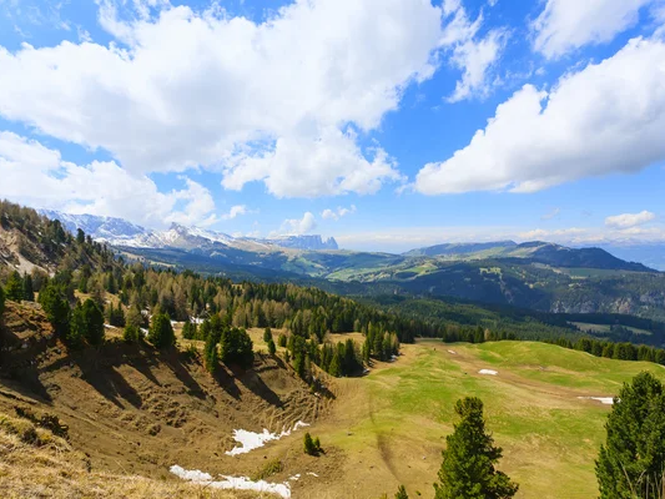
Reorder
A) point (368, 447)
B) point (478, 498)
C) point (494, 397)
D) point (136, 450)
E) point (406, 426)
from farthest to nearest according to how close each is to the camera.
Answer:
point (494, 397) > point (406, 426) > point (368, 447) > point (136, 450) > point (478, 498)

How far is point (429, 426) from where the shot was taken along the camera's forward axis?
196 ft

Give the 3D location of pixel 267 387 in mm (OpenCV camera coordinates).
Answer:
(-12880, 27266, 65844)

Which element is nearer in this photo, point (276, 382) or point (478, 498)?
point (478, 498)

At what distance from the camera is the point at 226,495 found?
16.1 meters

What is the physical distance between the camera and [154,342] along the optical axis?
191ft

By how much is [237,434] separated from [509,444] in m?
42.7

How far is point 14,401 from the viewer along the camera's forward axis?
34103 mm

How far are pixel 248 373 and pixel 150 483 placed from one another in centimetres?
5122

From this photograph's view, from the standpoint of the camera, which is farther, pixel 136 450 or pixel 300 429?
pixel 300 429

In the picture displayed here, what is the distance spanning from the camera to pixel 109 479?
16.2 metres

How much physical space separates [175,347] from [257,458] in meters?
26.7

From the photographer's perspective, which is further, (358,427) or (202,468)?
(358,427)

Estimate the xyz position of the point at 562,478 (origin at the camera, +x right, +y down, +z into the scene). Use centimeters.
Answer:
(2928, 2941, 4368)

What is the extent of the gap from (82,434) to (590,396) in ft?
327

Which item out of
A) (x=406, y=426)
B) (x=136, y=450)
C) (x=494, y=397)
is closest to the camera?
(x=136, y=450)

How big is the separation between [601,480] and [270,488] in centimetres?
3167

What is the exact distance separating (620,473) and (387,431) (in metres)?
34.8

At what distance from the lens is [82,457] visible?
2461cm

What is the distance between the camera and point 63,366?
4658cm

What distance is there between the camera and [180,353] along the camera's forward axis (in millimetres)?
61056

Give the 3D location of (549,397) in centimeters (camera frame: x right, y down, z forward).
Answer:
(4814, 3309, 7595)

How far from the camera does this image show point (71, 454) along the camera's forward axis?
74.4ft
